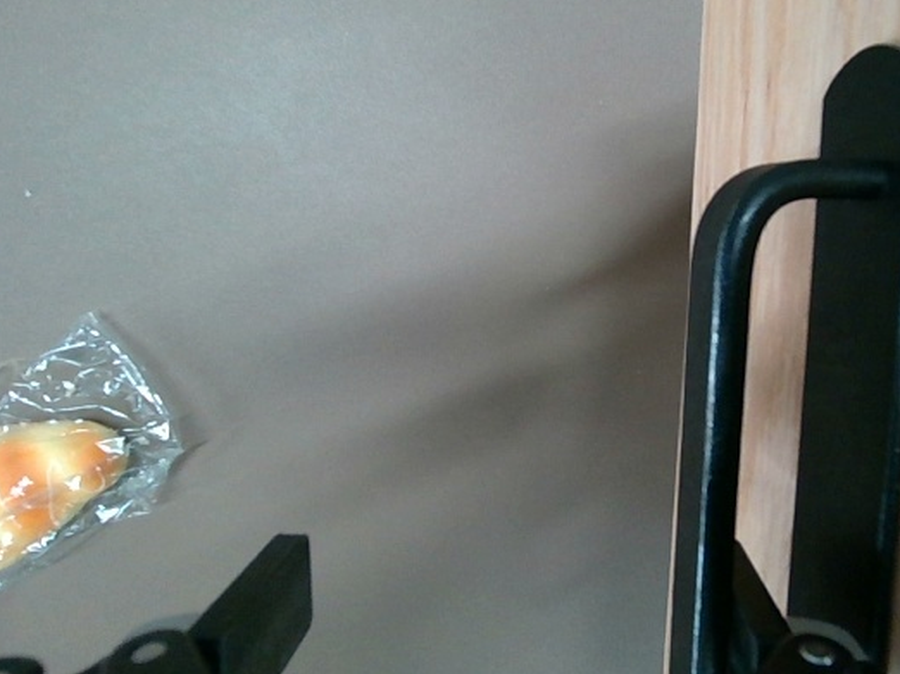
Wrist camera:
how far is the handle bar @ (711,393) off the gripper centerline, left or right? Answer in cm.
It comes to 4.0 centimetres right.
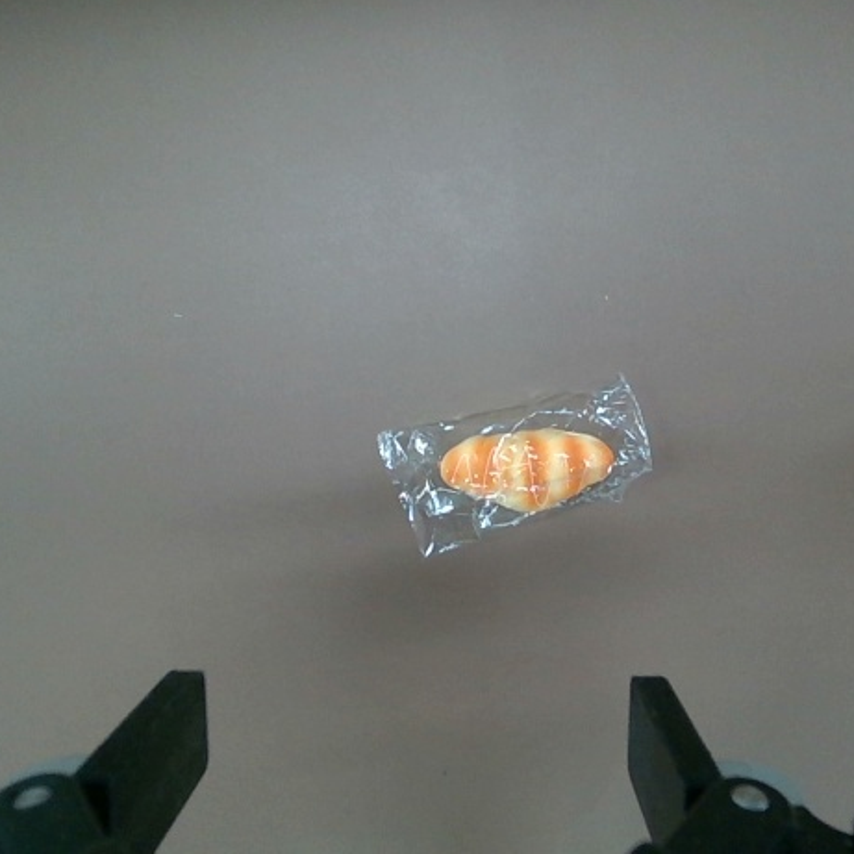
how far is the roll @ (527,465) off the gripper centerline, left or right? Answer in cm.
It comes to 6.0 centimetres right.
